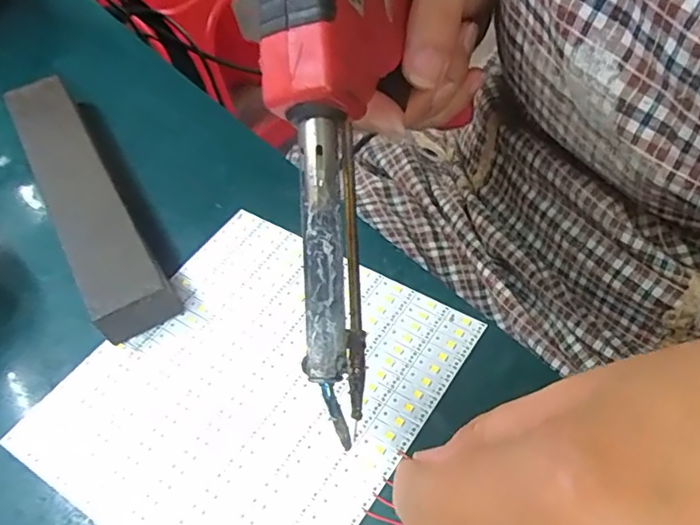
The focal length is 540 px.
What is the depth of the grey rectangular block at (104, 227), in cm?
26.8
